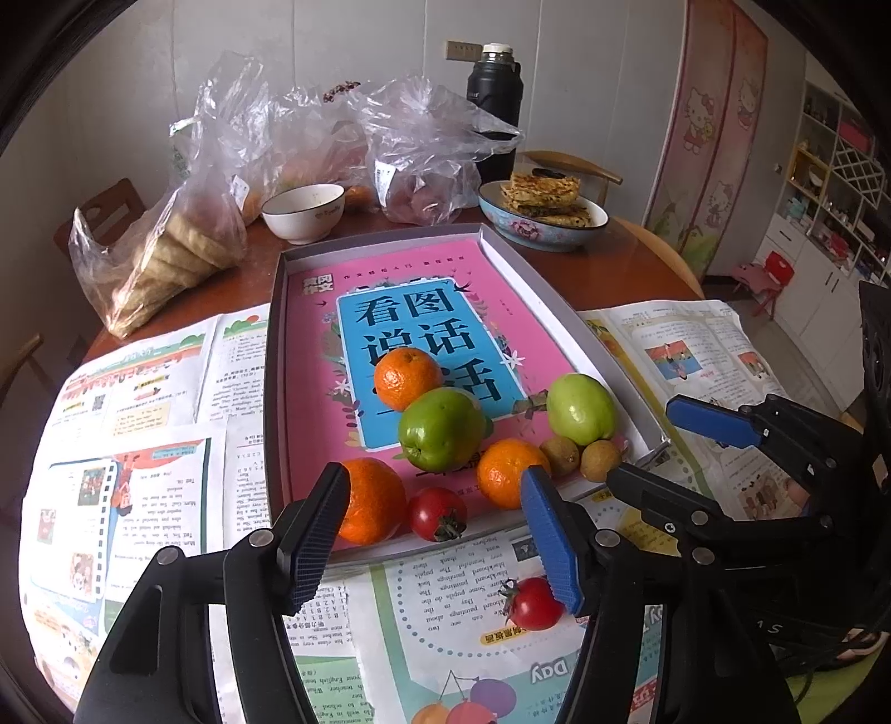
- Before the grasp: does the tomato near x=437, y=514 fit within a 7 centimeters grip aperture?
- yes
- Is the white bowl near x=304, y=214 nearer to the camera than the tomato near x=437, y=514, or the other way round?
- the tomato
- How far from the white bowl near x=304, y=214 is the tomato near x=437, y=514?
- 36.4 centimeters
